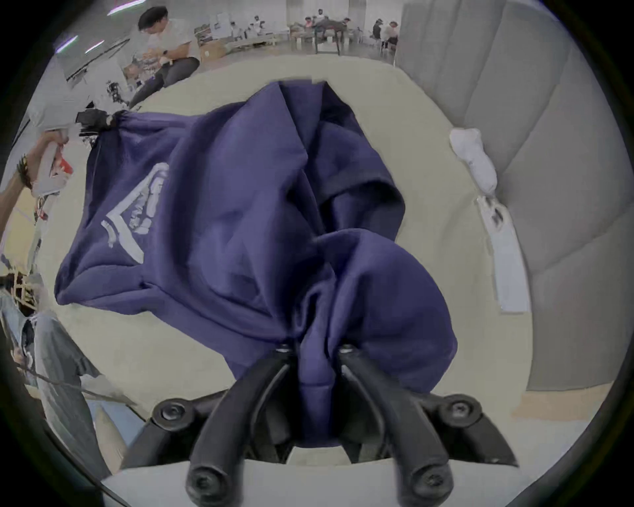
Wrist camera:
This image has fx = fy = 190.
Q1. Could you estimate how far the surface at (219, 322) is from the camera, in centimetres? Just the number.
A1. 12.3

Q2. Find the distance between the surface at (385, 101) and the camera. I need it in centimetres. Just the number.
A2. 27.9

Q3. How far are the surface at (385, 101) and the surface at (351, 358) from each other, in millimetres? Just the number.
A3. 425

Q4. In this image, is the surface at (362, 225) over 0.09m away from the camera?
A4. Yes

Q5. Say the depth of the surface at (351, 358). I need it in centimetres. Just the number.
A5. 7.4

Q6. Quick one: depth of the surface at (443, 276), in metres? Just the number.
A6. 0.148

